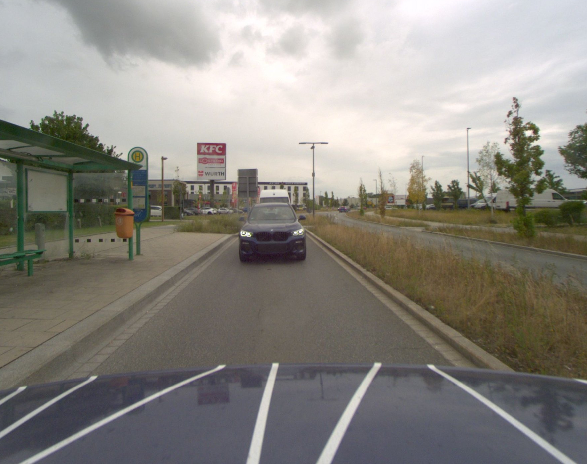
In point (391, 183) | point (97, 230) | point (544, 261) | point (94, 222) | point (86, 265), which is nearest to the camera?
point (86, 265)

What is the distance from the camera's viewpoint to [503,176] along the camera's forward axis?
1365 cm

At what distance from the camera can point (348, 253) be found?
9067 millimetres

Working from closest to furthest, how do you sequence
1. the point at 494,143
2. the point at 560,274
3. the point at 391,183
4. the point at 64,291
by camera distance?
1. the point at 64,291
2. the point at 560,274
3. the point at 494,143
4. the point at 391,183

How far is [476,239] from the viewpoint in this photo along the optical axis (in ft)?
48.5

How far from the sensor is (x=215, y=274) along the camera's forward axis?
755 cm

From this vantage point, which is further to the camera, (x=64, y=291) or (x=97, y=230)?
(x=97, y=230)

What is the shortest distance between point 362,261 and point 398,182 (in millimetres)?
46762

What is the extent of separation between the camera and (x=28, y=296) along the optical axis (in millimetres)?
4747

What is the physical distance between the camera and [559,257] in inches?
405

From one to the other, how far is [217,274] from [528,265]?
28.3ft

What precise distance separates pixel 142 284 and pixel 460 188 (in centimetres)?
4539

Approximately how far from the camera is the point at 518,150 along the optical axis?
13.1 metres

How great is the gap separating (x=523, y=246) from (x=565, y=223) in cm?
1072

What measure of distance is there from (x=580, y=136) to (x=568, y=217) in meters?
4.75

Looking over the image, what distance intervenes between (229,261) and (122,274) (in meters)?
3.22

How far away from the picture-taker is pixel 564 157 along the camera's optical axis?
18340mm

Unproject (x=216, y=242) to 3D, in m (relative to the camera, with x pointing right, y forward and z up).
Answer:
(-3.30, 12.60, -0.41)

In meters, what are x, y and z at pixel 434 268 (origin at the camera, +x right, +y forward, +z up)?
(2.59, 5.84, -0.65)

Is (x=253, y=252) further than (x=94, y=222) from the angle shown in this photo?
No

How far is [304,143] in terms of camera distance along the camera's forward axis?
2605 centimetres

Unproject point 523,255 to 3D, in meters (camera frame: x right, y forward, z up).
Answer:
(7.71, 10.80, -0.77)

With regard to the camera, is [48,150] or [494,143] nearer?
[48,150]
